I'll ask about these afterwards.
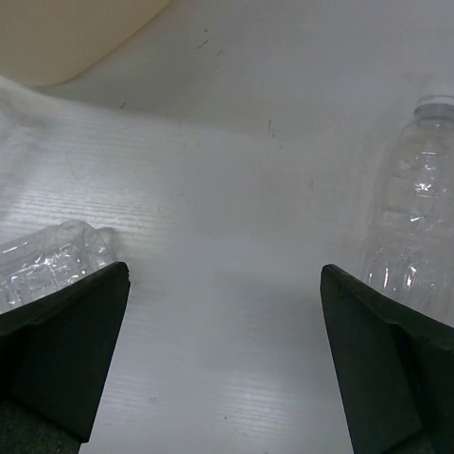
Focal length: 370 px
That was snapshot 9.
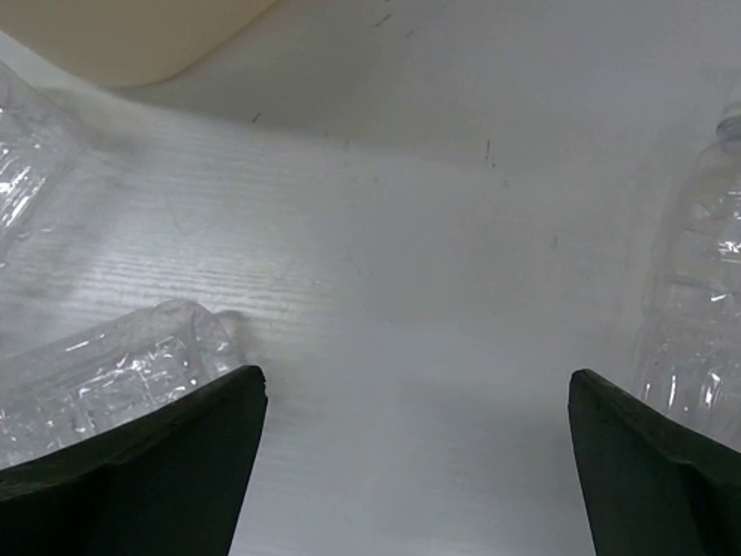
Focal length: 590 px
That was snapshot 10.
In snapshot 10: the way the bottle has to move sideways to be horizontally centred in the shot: left.
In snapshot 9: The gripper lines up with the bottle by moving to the right.
